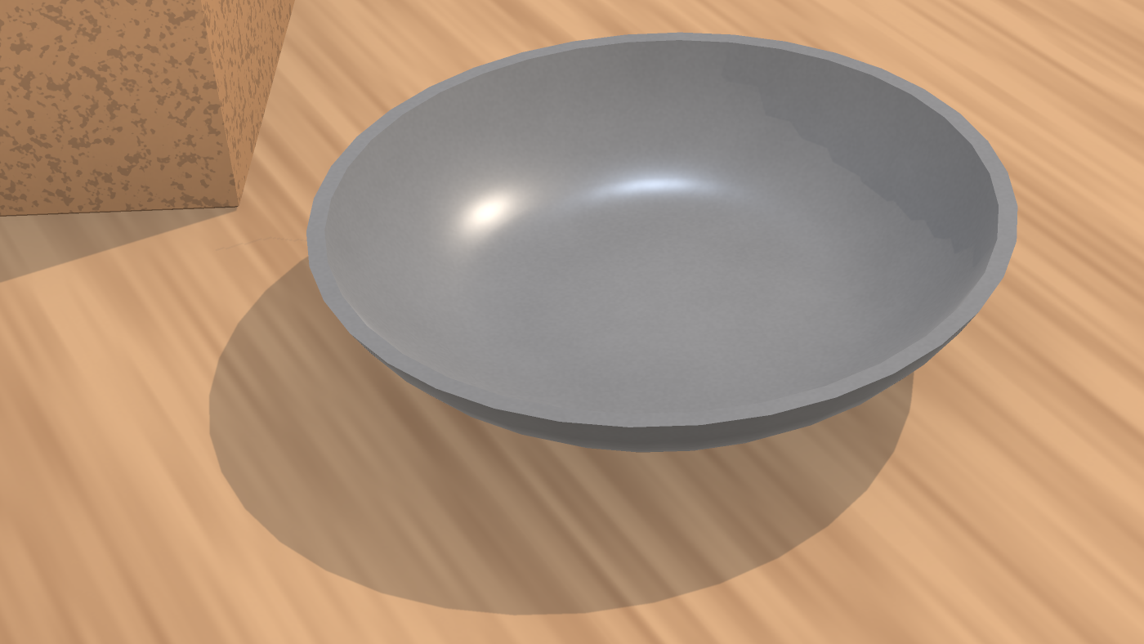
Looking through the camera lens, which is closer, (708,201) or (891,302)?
(891,302)

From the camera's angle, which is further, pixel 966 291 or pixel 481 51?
pixel 481 51

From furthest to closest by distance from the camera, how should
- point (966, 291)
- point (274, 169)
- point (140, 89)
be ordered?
point (274, 169) > point (140, 89) > point (966, 291)

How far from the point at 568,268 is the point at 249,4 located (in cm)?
9.4

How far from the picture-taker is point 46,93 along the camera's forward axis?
36.4 centimetres

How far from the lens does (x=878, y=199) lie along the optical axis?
0.350m

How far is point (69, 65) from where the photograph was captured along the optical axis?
0.361m

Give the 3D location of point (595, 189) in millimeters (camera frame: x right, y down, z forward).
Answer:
(4, -24, 366)

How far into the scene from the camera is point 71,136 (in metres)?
0.370

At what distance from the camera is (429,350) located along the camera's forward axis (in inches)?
12.74

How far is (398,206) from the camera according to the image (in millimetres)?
348

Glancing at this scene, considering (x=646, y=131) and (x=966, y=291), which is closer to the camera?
(x=966, y=291)

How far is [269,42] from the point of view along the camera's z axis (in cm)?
41.4

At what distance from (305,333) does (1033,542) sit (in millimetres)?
129

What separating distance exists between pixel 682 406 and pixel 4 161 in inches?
5.62

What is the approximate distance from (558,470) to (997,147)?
122mm

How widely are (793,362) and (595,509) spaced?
44 millimetres

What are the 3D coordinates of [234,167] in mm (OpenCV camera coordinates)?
(-64, -29, 375)

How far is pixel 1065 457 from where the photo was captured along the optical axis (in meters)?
0.308

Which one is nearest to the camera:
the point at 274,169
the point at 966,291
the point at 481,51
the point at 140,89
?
the point at 966,291

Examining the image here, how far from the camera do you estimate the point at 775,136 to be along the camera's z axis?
1.198 ft

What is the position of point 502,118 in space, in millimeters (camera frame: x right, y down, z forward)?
(-13, -37, 366)

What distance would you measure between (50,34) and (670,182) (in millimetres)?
115
